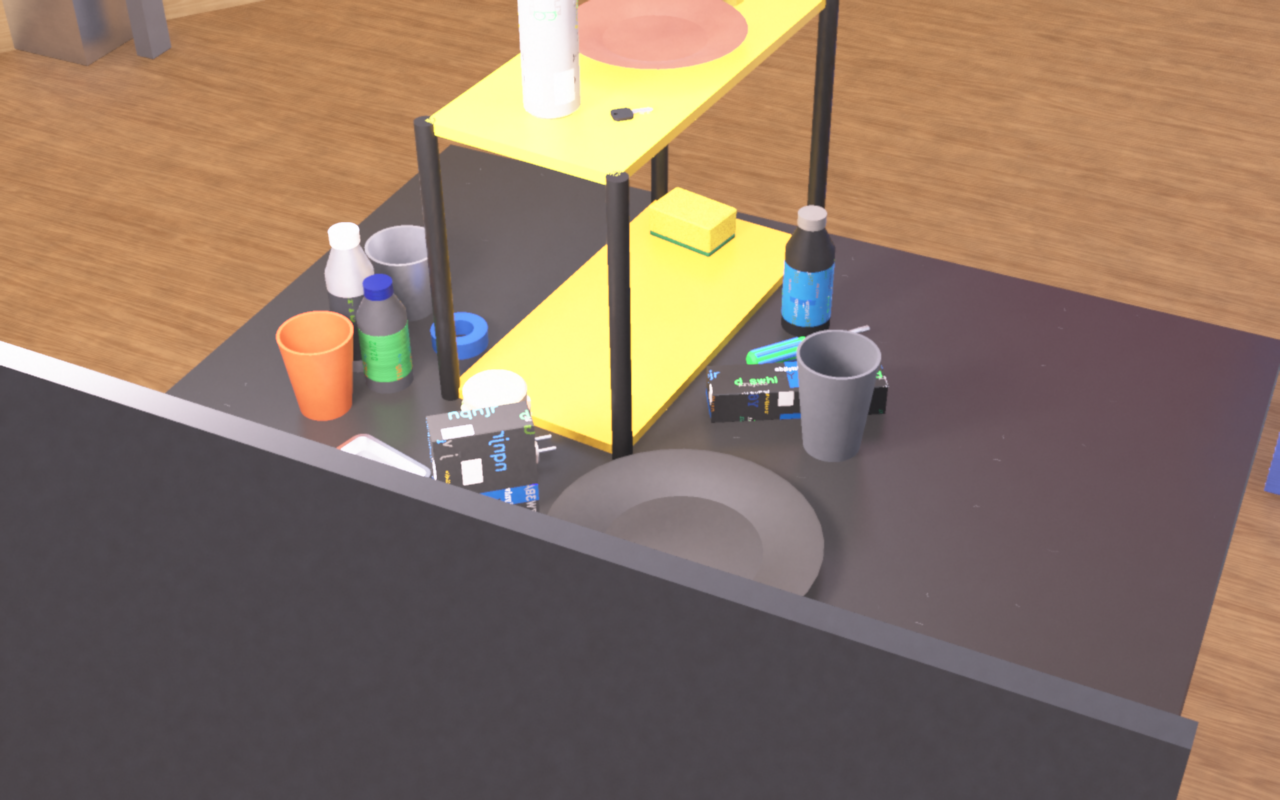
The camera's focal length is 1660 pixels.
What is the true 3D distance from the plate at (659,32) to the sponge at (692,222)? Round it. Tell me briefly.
About 1 foot, straight-line.
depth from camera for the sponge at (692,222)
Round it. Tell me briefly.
Looks like 6 feet.
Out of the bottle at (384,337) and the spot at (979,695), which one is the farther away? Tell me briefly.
I think the bottle at (384,337).
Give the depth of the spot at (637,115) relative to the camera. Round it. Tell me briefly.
Its depth is about 5 feet.
